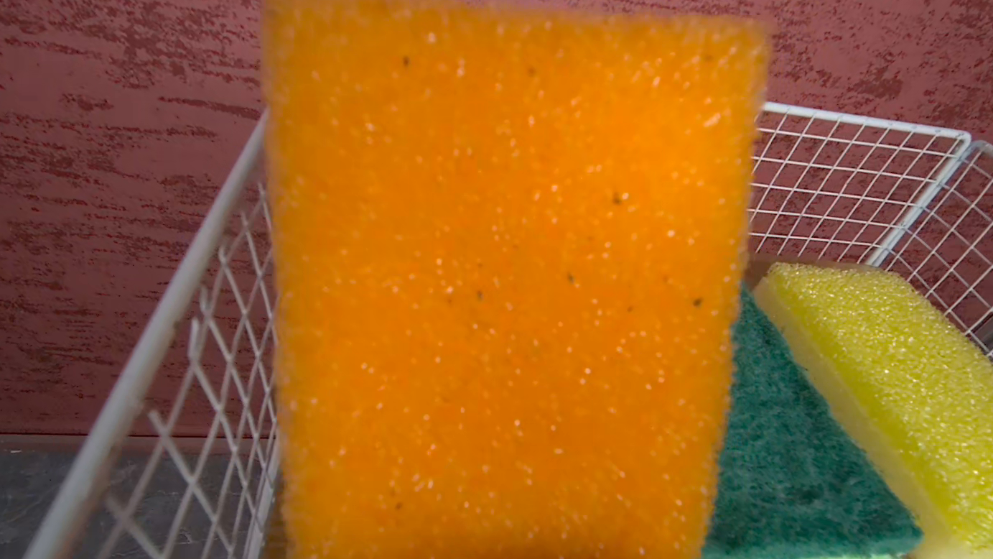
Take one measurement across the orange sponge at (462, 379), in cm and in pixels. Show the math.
Real span: about 6.6 cm
Edges: (275, 361), (728, 406)
Span in pixels = sqrt((728 - 275)^2 + (406 - 361)^2) = 455 px
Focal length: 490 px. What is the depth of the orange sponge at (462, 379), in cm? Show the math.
Distance = focal length * real span / span in pixels = 490 * 6.6 / 455 = 7.1 cm
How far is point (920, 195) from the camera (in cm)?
24.8
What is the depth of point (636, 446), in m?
0.071
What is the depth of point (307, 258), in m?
0.064
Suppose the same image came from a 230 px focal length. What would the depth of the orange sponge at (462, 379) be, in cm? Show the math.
Distance = focal length * real span / span in pixels = 230 * 6.6 / 455 = 3.3 cm
